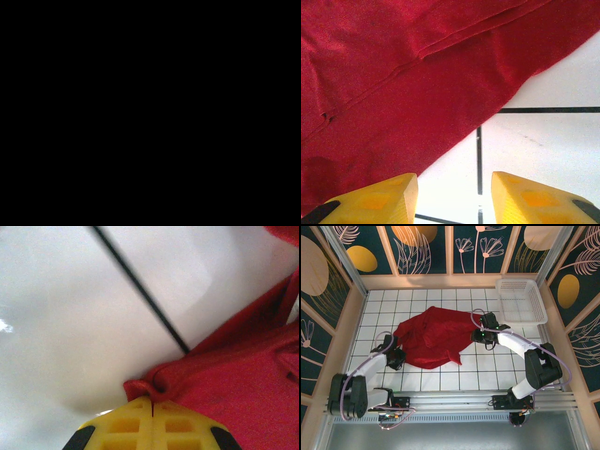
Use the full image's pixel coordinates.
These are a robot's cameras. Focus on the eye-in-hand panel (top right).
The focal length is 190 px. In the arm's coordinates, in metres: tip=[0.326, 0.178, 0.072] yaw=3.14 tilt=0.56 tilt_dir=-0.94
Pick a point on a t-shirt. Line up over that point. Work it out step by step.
T-shirt: at (394, 84)
Spot straight below the gripper: (479, 154)
Offset right in the image ≈ -0.076 m
Offset up in the image ≈ 0.062 m
Image right, in the arm's axes = (cos(yaw), sin(yaw)) = (cos(3.14), sin(3.14)) = (-1.000, 0.002)
Image up, in the arm's axes = (-sin(yaw), cos(yaw)) = (-0.002, -1.000)
Move = offset right × image right + offset up × image up = -0.076 × (-1.000, 0.002) + 0.062 × (-0.002, -1.000) = (0.076, -0.062) m
Goal = tip + move = (0.326, 0.178) + (0.076, -0.062) = (0.402, 0.116) m
Distance to move = √(0.076² + (-0.062)²) = 0.098 m
Lined up before moving (within 0.02 m)? 0.098 ≥ 0.02, so no
